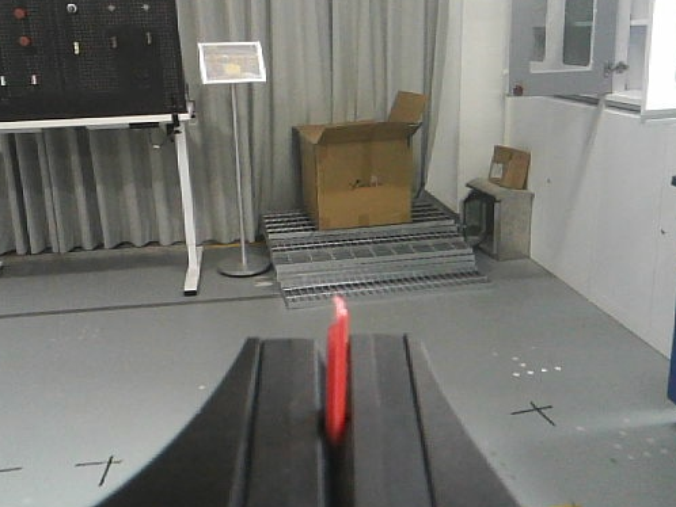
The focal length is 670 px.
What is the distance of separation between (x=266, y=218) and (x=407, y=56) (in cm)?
116.6

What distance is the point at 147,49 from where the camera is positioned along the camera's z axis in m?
2.744

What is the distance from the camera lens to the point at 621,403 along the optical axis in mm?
2143

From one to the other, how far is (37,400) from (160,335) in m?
0.541

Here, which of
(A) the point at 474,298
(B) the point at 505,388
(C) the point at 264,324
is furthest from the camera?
(A) the point at 474,298

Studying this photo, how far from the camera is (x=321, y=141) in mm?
3088

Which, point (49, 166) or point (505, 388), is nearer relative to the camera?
point (505, 388)

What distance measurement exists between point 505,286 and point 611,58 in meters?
1.073

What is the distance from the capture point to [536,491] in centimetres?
176.5

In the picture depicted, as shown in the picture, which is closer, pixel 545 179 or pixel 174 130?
pixel 174 130

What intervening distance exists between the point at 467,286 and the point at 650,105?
56.78 inches

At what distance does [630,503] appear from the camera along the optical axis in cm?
171.2

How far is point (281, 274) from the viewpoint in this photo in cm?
302.0

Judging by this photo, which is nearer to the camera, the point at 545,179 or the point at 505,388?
the point at 505,388

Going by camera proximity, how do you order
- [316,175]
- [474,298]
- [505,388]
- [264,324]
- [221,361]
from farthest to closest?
[316,175]
[474,298]
[264,324]
[221,361]
[505,388]

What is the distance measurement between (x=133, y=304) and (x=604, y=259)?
6.587 ft

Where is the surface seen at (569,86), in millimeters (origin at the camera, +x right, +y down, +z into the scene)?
(914, -664, 2631)

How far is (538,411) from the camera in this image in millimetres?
2112

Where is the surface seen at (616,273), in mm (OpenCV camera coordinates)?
(1110, 76, 2704)

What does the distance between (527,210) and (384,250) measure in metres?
0.771

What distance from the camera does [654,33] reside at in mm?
1723

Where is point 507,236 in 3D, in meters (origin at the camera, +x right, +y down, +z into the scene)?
(0.847, -0.086, 3.374)

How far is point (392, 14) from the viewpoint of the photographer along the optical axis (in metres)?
3.492
